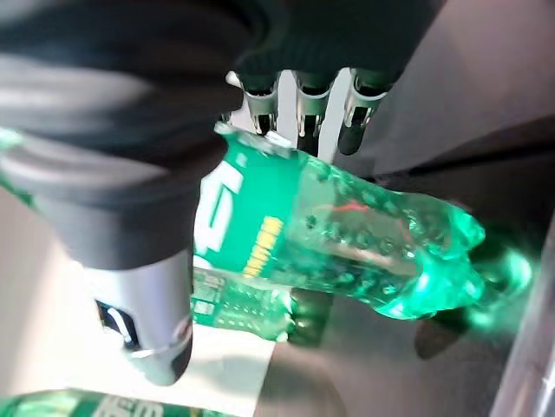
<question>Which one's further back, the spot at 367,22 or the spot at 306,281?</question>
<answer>the spot at 306,281</answer>
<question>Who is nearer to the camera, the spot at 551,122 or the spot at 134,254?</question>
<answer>the spot at 134,254</answer>
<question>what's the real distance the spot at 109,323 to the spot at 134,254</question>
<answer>1 inch</answer>
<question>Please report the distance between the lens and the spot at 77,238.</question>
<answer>2 inches</answer>
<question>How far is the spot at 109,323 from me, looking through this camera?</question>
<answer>3 inches</answer>
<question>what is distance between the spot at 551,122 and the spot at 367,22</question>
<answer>5 inches</answer>
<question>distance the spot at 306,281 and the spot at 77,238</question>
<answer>3 inches</answer>
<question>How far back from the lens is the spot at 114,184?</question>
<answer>2 inches</answer>
